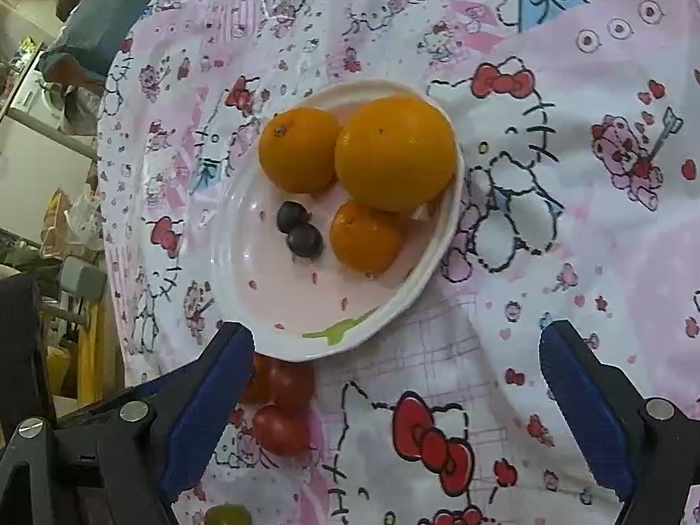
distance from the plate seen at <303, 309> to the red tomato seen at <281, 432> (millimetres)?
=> 81 millimetres
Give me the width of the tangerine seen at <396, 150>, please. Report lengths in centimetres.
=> 6 centimetres
